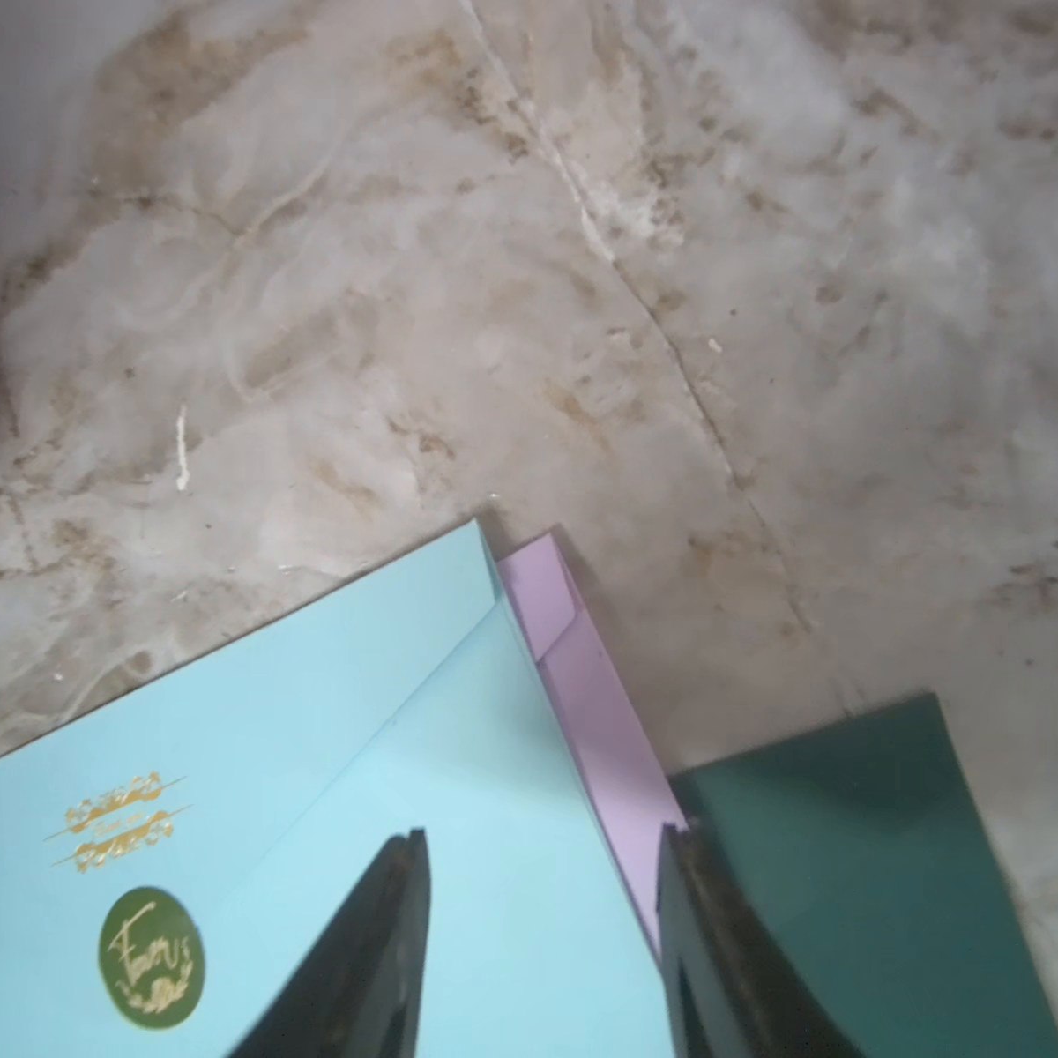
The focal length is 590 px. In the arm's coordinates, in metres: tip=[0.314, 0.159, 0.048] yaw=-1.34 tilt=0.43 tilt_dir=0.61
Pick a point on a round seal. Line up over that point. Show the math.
Round seal: pixel (147, 938)
Where the gripper would land: (573, 760)
Offset right in the image: about -0.108 m
Offset up in the image: about -0.052 m
Image right, in the arm's axes = (cos(yaw), sin(yaw)) = (cos(-1.34), sin(-1.34)) = (0.229, -0.973)
Image up, in the arm's axes = (-sin(yaw), cos(yaw)) = (0.973, 0.229)
Move = offset right * image right + offset up * image up = -0.108 * (0.229, -0.973) + (-0.052) * (0.973, 0.229) = (-0.075, 0.093) m
New position = tip + move = (0.314, 0.159) + (-0.075, 0.093) = (0.239, 0.252) m
Distance to move = sqrt((-0.075)^2 + 0.093^2) = 0.119 m
Lined up before moving (within 0.02 m)? 0.119 >= 0.02, so no
